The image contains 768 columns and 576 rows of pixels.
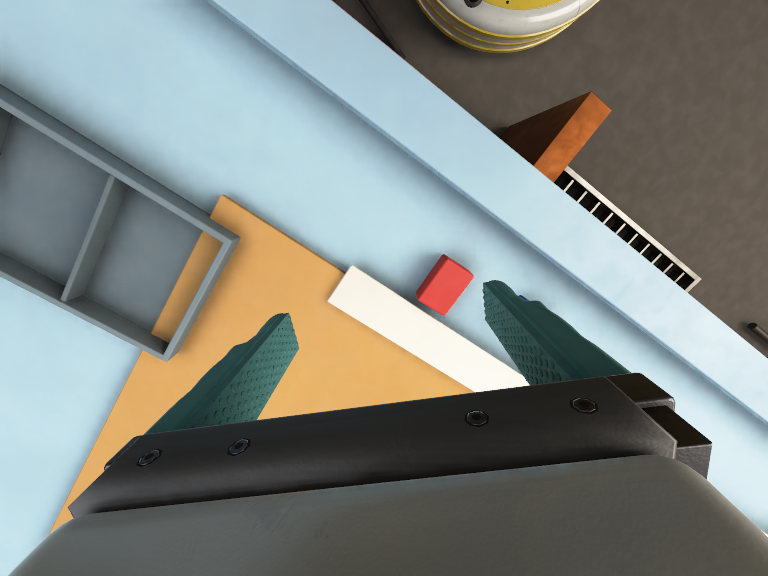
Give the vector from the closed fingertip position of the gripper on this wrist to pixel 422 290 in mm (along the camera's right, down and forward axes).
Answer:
(43, -14, 189)

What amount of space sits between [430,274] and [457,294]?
39 millimetres

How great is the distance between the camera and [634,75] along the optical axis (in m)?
0.978

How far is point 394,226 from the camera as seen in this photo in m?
0.373

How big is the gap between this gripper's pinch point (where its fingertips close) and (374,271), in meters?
0.208

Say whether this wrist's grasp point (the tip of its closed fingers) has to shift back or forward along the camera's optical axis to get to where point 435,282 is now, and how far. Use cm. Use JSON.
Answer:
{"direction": "forward", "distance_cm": 18.0}

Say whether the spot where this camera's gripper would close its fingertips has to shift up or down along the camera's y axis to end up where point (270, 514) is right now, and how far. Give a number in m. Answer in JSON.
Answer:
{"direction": "down", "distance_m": 0.020}

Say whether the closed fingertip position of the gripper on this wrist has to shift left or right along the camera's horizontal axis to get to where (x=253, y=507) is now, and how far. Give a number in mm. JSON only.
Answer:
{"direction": "left", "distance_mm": 23}

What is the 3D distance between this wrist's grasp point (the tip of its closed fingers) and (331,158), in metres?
0.235

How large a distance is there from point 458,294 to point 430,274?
0.040m

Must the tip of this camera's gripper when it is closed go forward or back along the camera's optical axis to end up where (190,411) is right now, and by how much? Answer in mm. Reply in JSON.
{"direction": "back", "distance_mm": 82}

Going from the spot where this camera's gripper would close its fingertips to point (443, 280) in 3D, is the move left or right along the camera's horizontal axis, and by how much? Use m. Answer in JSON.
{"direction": "right", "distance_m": 0.066}

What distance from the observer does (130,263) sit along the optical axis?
14.77 inches

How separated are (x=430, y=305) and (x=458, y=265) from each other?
0.056 m

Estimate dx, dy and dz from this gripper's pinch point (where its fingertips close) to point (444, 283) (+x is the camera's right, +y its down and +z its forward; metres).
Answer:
(0.068, -0.022, 0.181)

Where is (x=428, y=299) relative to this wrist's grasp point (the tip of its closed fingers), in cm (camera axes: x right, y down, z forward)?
(5.0, -0.3, 18.7)

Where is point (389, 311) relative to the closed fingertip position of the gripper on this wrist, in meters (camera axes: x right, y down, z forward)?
(0.005, 0.012, 0.202)

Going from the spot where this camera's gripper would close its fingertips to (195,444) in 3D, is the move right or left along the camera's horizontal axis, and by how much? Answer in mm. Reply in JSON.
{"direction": "left", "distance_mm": 44}

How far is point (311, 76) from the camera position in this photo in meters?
0.300

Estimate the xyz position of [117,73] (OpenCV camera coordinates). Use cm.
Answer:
(-26.8, -21.6, 32.1)
